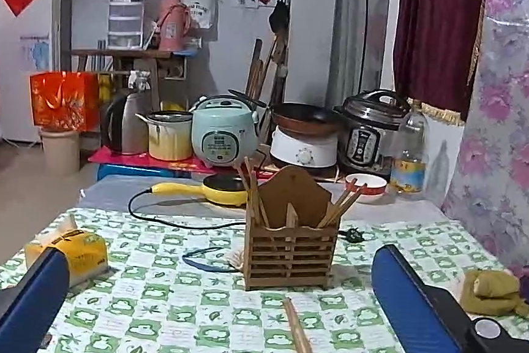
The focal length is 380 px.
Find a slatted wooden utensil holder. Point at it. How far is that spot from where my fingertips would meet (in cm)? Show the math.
Where the fingertips would meet: pixel (221, 242), depth ≈ 13.1 cm
Slatted wooden utensil holder: pixel (292, 233), depth ≈ 57.1 cm
Ahead = object depth - fingertip depth = 57.1 - 13.1 = 44.0 cm
Right of the fingertips ≈ 11.0 cm
Down from the fingertips ≈ 10.4 cm
Total distance = sqrt(ahead^2 + right^2 + down^2) = sqrt(44.0^2 + 11.0^2 + 10.4^2) = 46.5 cm
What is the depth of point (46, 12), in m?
2.297
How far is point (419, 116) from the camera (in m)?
1.021
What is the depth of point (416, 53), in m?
1.224
